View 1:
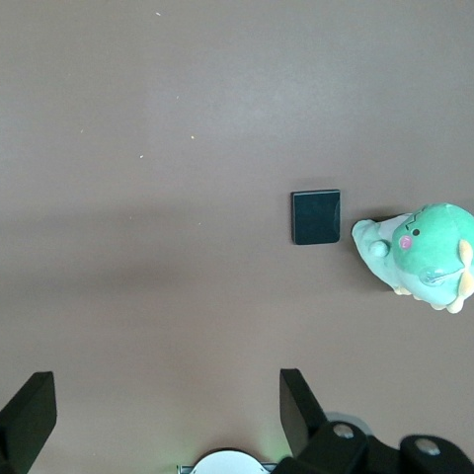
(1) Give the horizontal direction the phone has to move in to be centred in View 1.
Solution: left
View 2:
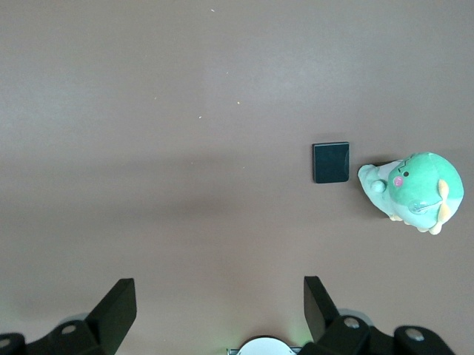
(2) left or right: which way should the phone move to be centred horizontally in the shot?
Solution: left
